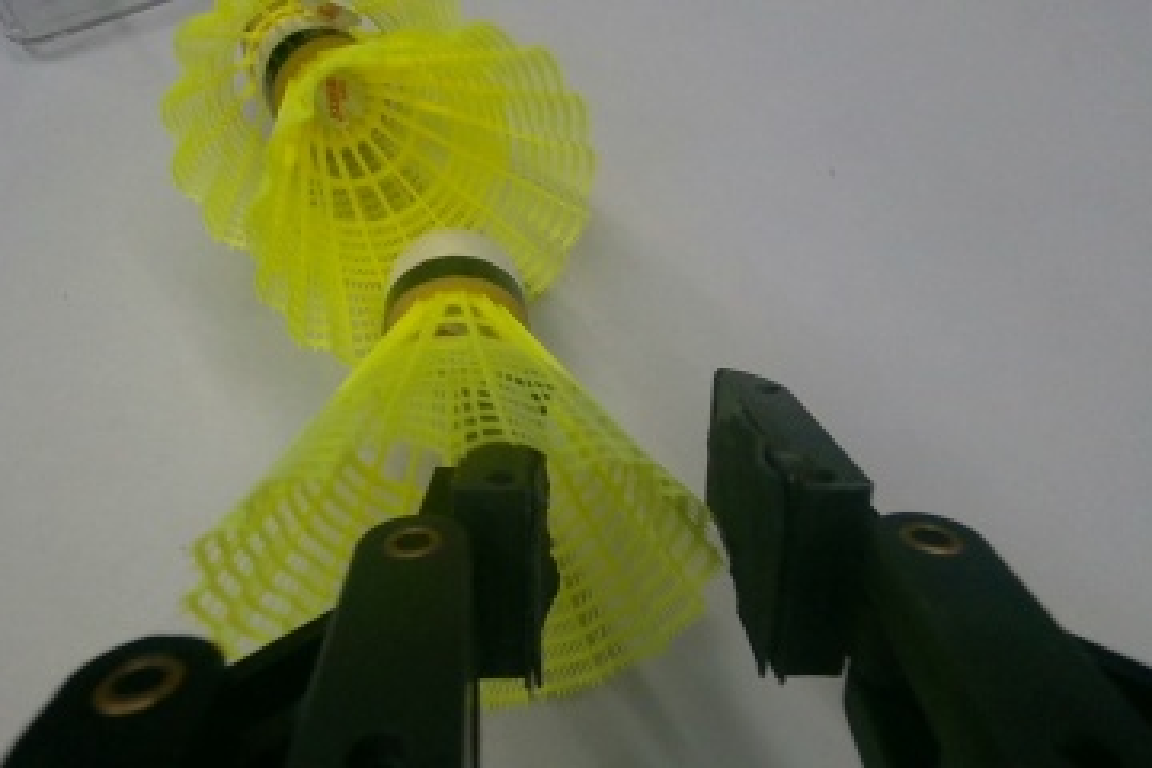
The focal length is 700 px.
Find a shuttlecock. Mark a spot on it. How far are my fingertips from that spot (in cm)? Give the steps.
Where the fingertips would meet: at (623, 424), depth ≈ 11.2 cm
Shuttlecock: at (388, 136), depth ≈ 15.0 cm
Ahead = object depth - fingertip depth = 15.0 - 11.2 = 3.8 cm
Right of the fingertips ≈ -4.8 cm
Down from the fingertips ≈ -6.0 cm
Straight-line distance = √(ahead² + right² + down²) = √(3.8² + (-4.8)² + (-6.0)²) = 8.6 cm
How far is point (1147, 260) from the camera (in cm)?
16.3
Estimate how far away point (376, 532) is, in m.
0.068
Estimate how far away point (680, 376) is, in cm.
14.5
